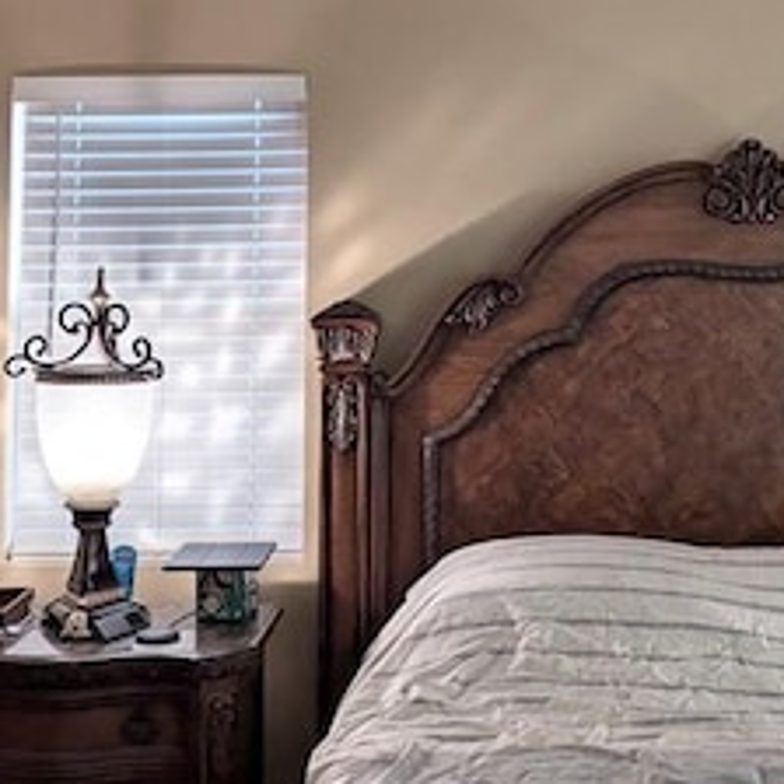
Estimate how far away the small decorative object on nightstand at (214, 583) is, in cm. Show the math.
Endpoints: (163, 563), (269, 562)
Physical span ~ 22.6 cm
Apparent span = sqrt((269 - 163)**2 + (563 - 562)**2) = 106 px
Focal length ~ 1560 px
Depth = focal length * physical span / apparent span = 1560 * 22.6 / 106 = 332.6 cm
